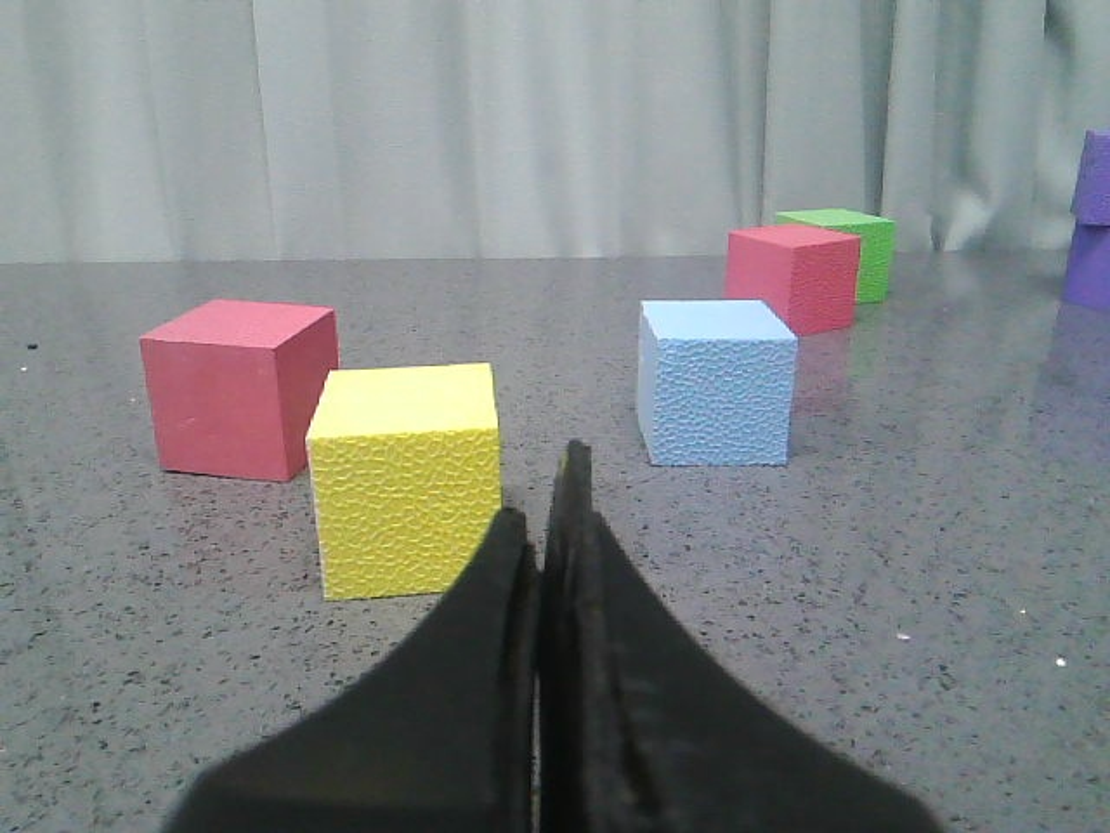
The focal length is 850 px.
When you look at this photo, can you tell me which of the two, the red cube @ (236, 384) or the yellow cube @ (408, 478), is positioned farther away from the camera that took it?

the red cube

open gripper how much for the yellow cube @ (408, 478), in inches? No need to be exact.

approximately 2 inches

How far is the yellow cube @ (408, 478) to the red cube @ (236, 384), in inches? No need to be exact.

approximately 5 inches

